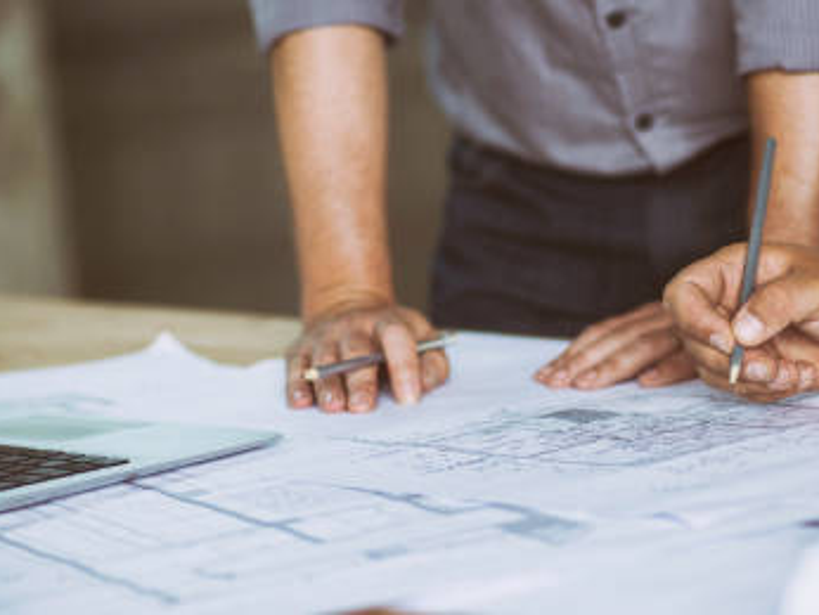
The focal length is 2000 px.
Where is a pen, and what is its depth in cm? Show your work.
Location: (753, 242)
Edges: (732, 384), (772, 138)
Span in pixels = √((772 − 732)² + (384 − 138)²) = 249 px
Actual span ≈ 15.7 cm
Depth = focal length × actual span ÷ span in pixels = 2000 × 15.7 ÷ 249 = 126.1 cm
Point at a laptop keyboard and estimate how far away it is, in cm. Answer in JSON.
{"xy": [13, 464], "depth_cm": 117.7}
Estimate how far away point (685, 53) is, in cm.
167.1
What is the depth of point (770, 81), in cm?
150.1
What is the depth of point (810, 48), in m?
1.472
